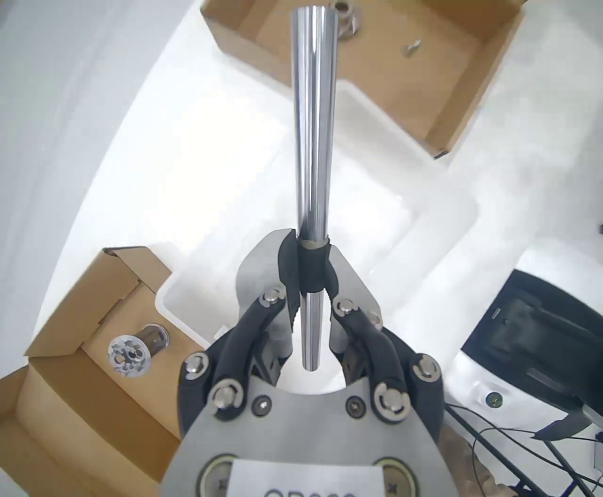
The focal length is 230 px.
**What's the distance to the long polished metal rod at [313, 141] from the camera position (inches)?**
3.8 inches

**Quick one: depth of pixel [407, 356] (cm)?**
7.8 centimeters

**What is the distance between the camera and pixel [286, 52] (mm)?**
290 millimeters

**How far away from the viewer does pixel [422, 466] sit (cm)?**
4.8 centimeters

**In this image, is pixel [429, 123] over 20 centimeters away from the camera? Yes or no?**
yes

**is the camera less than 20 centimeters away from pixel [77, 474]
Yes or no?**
no

